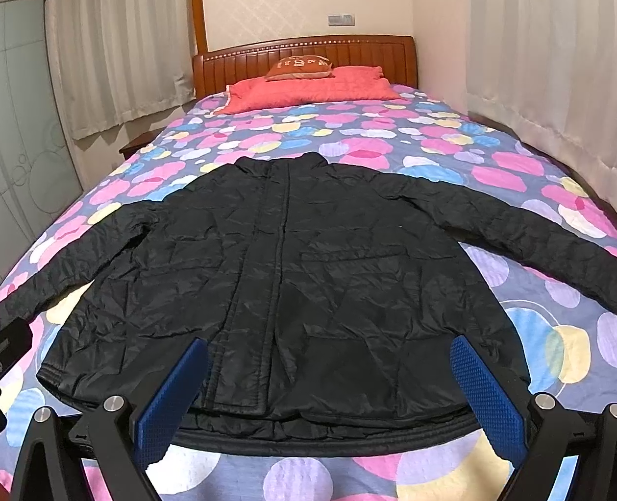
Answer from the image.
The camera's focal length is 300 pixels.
Point <316, 36> is more remote from the camera than point <283, 474> by 1.425 meters.
The 3D distance between point <283, 474> and point <494, 224> comes to 0.425 meters.
Going straight from point <455, 455> to point <460, 39> covers 1.461 meters.
Between point <460, 39> and point <494, 224>, the one lying at greater depth is point <460, 39>.
From the viewpoint, point <301, 240> is farther than point <244, 467> by approximately 0.233 meters.
The direct distance between point <244, 467> and point <316, 36> works out to 2.127 meters.
